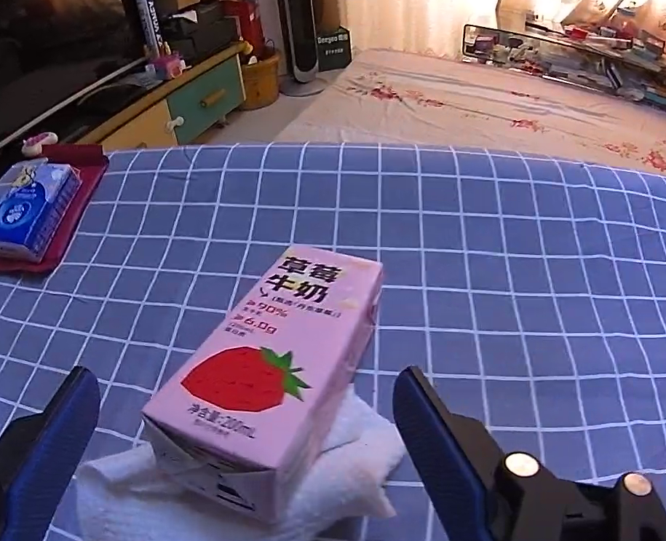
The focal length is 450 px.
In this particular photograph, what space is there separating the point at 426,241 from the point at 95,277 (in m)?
0.206

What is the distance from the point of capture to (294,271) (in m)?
0.197

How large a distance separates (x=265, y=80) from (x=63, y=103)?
1008mm

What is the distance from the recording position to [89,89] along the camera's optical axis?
1.405 m

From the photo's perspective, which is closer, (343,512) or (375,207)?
(343,512)

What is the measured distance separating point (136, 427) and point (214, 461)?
0.085 metres

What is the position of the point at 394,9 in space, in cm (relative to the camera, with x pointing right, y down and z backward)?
(41.9, -149.4, -227.7)

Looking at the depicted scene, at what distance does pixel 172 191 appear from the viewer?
0.293 metres

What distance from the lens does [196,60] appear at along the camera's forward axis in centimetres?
163.0

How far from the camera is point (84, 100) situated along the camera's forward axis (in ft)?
4.550

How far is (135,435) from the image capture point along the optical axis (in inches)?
7.15

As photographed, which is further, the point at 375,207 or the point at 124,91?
the point at 124,91

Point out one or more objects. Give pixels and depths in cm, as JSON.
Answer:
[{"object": "blue checked tablecloth", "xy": [541, 292], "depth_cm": 23.9}, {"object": "pink strawberry milk carton", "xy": [271, 365], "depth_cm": 14.3}, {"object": "crumpled white paper towel", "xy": [344, 481], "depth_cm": 13.7}]

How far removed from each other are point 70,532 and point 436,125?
1.576 metres

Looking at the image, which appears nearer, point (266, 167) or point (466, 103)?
point (266, 167)

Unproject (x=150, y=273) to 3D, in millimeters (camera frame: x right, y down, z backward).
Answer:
(-110, 2, -256)

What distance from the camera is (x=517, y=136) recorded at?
1.456 m

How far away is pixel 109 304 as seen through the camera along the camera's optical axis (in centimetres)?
23.9
